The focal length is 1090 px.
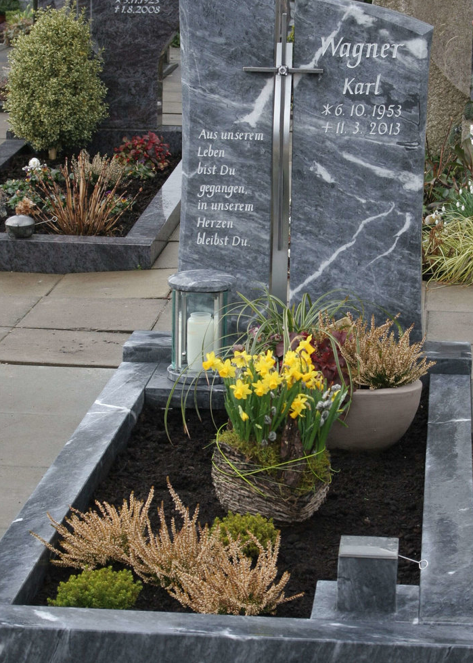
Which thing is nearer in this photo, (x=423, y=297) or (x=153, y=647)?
(x=153, y=647)

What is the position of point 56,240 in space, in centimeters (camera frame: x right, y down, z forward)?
(-140, -71, 850)

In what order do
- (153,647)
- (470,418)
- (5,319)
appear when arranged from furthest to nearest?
(5,319)
(470,418)
(153,647)

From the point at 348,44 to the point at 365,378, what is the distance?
1.68 meters

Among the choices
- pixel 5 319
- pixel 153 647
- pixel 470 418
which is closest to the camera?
pixel 153 647

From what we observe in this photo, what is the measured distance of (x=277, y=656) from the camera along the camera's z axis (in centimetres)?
348

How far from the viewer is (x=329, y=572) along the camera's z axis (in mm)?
4144

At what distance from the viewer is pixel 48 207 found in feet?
30.6

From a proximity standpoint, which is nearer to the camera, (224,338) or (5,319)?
(224,338)

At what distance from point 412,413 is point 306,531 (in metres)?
0.98

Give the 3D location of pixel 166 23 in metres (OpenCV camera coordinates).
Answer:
(-0.72, -3.14, 11.11)

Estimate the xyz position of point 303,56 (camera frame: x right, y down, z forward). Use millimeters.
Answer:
(337, -1385, 5498)

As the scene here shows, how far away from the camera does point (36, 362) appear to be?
260 inches

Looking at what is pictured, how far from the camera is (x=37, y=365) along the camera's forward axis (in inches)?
258

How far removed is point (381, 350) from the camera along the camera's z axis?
5.11 meters

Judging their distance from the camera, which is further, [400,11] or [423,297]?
[400,11]

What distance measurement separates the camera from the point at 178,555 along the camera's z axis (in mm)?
3915

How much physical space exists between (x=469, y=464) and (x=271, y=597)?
138 cm

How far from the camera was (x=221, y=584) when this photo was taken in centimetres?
375

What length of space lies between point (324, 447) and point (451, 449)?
2.56ft

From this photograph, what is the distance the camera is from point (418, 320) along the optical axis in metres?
5.84

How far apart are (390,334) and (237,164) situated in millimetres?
1208

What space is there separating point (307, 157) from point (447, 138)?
446 cm
